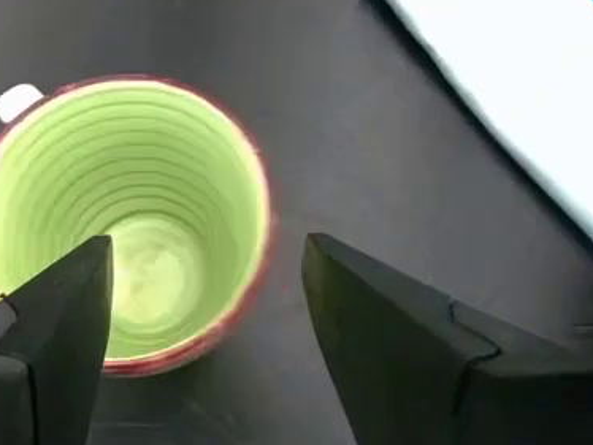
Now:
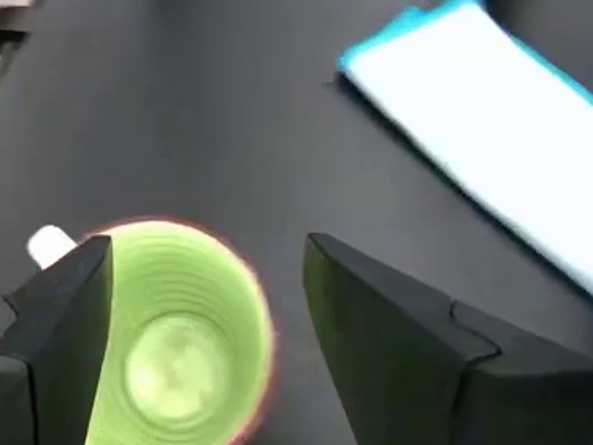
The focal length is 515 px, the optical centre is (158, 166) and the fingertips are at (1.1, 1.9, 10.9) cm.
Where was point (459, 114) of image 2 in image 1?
[495, 44]
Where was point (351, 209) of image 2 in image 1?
[359, 131]
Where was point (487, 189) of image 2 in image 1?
[511, 125]
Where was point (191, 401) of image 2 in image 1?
[159, 307]
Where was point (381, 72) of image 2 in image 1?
out of view
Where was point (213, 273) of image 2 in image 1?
[203, 162]
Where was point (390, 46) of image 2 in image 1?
out of view
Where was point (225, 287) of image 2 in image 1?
[217, 180]
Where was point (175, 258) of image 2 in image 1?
[160, 139]
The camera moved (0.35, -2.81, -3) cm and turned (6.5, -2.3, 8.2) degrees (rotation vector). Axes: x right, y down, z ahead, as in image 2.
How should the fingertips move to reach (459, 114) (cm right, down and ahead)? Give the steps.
In image 1: (495, 44)
Lens distortion: small
Without the rotation = (495, 44) rotated by (-6.5, 2.3, -8.2) degrees = (499, 54)
Shift in y = 54 - 114 = -60 px
Pixels from centre = 54 - 166 = -112 px
Depth = (focal length × move down - pixels from centre × move ahead) / shift = (515 × (-2.81) - (-112) × (-3)) / (-60) = (-1447.15 - 336) / (-60) = -1783.15 / (-60) = 29.7 cm
Right of the camera ≈ 17.5 cm
Down from the camera ≈ -3.0 cm
From the fingertips = (right, down, depth) - fingertips = (17.5, -3.0, 29.7) - (1.1, 1.9, 10.9) = (16.4, -4.9, 18.8) cm
Between the fingers? no
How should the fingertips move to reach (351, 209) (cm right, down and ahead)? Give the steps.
In image 1: (359, 131)
Lens distortion: small
Without the rotation = (359, 131) rotated by (-6.5, 2.3, -8.2) degrees = (379, 159)
Shift in y = 159 - 209 = -50 px
Pixels from centre = 159 - 166 = -7 px
Depth = (focal length × move down - pixels from centre × move ahead) / shift = (515 × (-2.81) - (-7) × (-3)) / (-50) = (-1447.15 - 21) / (-50) = -1468.15 / (-50) = 29.4 cm
Right of the camera = (x - centre x) × depth / focal length = (351 - 158) × 29.4 / 515 = 11.0 cm
Down from the camera = (y - centre y) × depth / focal length = (209 - 166) × 29.4 / 515 = 2.5 cm
From the fingertips = (right, down, depth) - fingertips = (11.0, 2.5, 29.4) - (1.1, 1.9, 10.9) = (9.9, 0.6, 18.5) cm
Between the fingers? no
